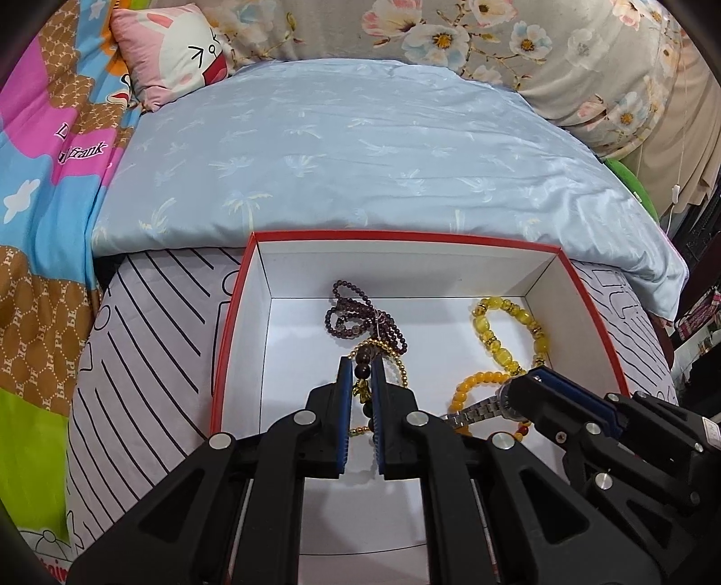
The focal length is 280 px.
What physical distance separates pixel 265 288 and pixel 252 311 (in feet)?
0.11

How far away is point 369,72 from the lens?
610mm

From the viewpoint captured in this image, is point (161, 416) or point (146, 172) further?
point (146, 172)

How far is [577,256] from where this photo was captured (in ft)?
0.83

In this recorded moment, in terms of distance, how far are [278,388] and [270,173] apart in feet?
0.63

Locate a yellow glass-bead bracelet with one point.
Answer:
[500, 333]

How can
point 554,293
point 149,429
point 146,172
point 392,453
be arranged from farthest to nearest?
point 146,172
point 554,293
point 149,429
point 392,453

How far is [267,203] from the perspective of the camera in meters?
0.21

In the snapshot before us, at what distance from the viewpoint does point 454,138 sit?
351mm

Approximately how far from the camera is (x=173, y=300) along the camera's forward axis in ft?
0.61

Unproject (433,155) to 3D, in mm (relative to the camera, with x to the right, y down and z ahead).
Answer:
(88, -167, 300)

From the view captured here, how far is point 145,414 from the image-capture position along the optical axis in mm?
132

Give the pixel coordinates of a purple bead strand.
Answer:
[347, 315]

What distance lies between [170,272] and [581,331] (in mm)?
336

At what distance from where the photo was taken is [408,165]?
0.27 m

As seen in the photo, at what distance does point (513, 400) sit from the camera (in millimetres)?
109

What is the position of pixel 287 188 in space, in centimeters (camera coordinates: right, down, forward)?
(-6.4, -9.1, 22.5)

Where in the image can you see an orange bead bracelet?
[473,383]

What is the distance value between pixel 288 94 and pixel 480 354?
1.746 ft

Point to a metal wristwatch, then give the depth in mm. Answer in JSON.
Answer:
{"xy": [478, 407], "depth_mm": 137}

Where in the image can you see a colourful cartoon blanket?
(41, 180)

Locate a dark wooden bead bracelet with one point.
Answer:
(363,365)

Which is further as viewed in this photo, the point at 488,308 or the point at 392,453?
the point at 488,308
